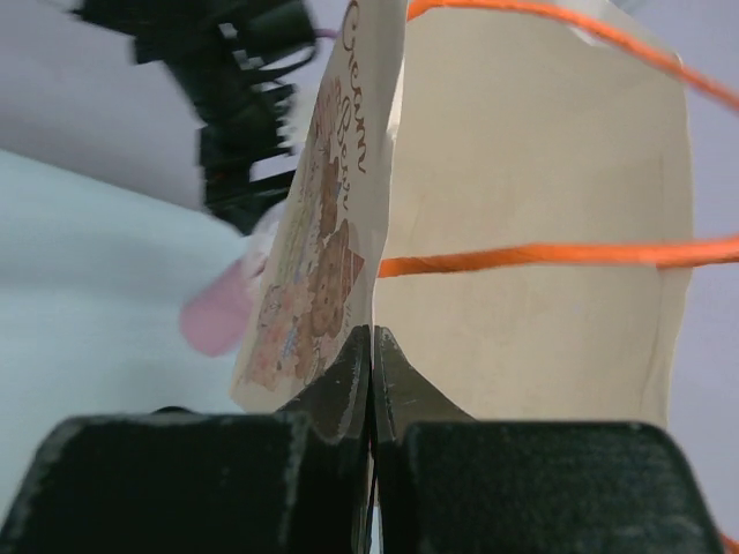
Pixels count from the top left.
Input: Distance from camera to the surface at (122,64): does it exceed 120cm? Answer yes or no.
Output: No.
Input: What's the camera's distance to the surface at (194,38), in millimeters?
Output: 311mm.
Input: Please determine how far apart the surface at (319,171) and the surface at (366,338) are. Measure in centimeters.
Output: 8.5cm.
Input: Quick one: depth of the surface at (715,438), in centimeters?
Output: 74.3cm.
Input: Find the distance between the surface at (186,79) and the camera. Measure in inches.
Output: 13.4in.
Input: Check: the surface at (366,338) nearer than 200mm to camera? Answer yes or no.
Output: Yes.
